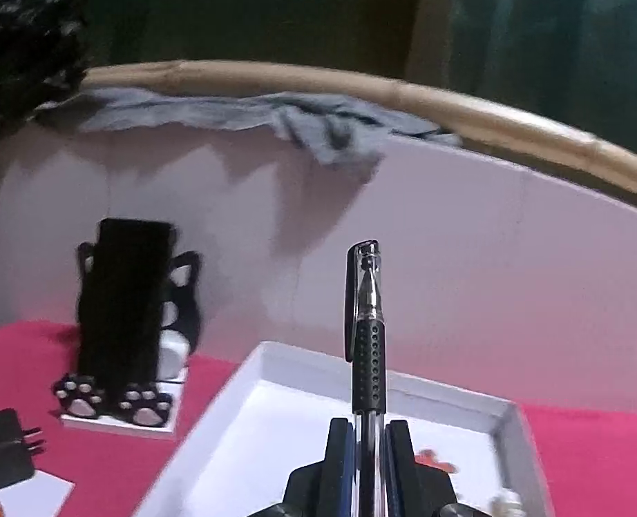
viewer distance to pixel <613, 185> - 38.3 cm
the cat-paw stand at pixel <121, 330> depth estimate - 31.3 cm
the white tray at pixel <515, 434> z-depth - 32.1 cm
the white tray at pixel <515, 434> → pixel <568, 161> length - 27.9 cm
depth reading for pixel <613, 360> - 39.6 cm
